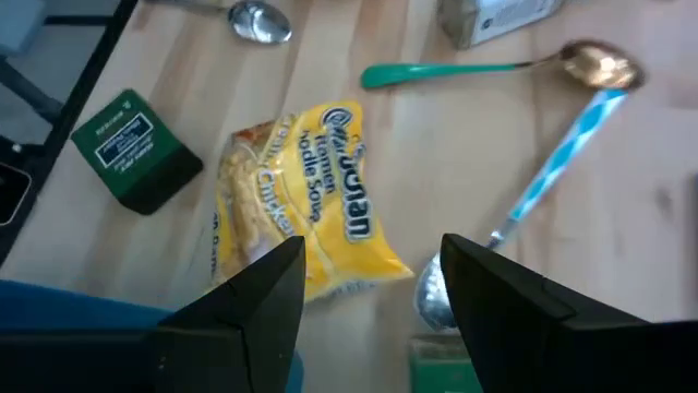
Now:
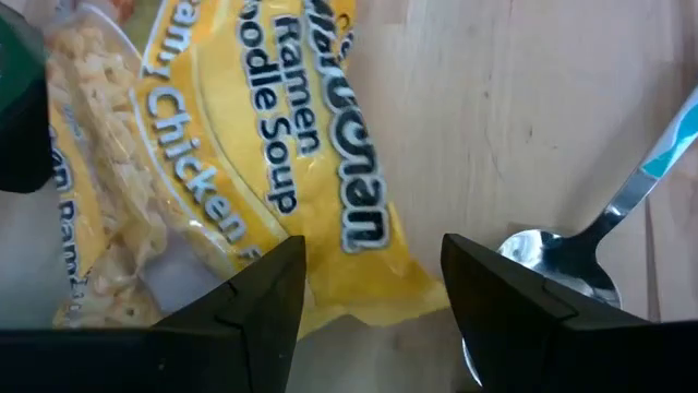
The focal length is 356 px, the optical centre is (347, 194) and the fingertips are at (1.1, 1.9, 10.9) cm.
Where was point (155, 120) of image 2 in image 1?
[260, 185]
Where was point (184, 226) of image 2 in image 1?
[267, 230]
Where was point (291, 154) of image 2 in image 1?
[322, 196]
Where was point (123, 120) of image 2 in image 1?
[247, 185]
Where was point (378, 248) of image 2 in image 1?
[367, 238]
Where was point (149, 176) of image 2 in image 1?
[254, 208]
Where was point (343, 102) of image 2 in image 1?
[347, 166]
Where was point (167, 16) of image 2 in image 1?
[270, 143]
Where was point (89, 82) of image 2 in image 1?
[236, 174]
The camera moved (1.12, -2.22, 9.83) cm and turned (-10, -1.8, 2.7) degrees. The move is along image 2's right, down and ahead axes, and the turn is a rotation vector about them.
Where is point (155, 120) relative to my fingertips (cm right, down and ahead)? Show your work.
Same point in image 1: (260, 185)
Lens distortion: small
With the camera's turn undone = (260, 185) rotated by (10, 1.8, -2.7) degrees = (268, 126)
Shift in x = 268 - 155 = 113 px
Pixels from centre = 268 - 347 = -79 px
Depth = (focal length * move right - pixels from centre * move ahead) / shift = (356 * 1.12 - (-79) * 9.83) / 113 = (398.72 - (-776.57)) / 113 = 1175.29 / 113 = 10.4 cm
Right of the camera = (x - centre x) * depth / focal length = (155 - 347) * 10.4 / 356 = -5.6 cm
Down from the camera = (y - centre y) * depth / focal length = (120 - 194) * 10.4 / 356 = -2.2 cm
From the fingertips = (right, down, depth) - fingertips = (-5.6, -2.2, 10.4) - (1.1, 1.9, 10.9) = (-6.7, -4.1, -0.5) cm
Would closing now pinch that exact spot? no
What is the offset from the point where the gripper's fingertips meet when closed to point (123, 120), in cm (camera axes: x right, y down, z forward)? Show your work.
Same point in image 1: (247, 185)
Lens distortion: small
With the camera's turn undone = (247, 185) rotated by (10, 1.8, -2.7) degrees = (255, 127)
Shift in x = 255 - 123 = 132 px
Pixels from centre = 255 - 347 = -92 px
Depth = (focal length * move right - pixels from centre * move ahead) / shift = (356 * 1.12 - (-92) * 9.83) / 132 = (398.72 - (-904.36)) / 132 = 1303.08 / 132 = 9.9 cm
Right of the camera = (x - centre x) * depth / focal length = (123 - 347) * 9.9 / 356 = -6.2 cm
Down from the camera = (y - centre y) * depth / focal length = (120 - 194) * 9.9 / 356 = -2.1 cm
From the fingertips = (right, down, depth) - fingertips = (-6.2, -2.1, 9.9) - (1.1, 1.9, 10.9) = (-7.3, -4.0, -1.0) cm
Would closing now pinch that exact spot? no
